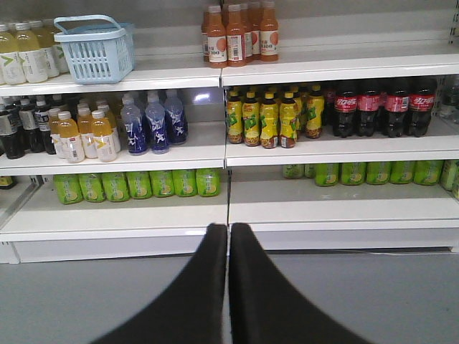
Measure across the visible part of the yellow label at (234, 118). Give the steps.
Physical span ≈ 13.1 cm
Endpoints: (233, 101), (235, 135)
Apparent span = √((235 − 233)² + (135 − 101)²) = 34 px
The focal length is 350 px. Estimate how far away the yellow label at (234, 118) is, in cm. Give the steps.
Distance = focal length × physical span ÷ apparent span = 350 × 13.1 ÷ 34 = 134.9 cm
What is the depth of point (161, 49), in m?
1.44
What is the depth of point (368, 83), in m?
1.29
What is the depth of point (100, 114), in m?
1.24
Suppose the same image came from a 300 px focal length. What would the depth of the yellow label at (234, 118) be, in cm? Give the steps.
Distance = focal length × physical span ÷ apparent span = 300 × 13.1 ÷ 34 = 115.6 cm
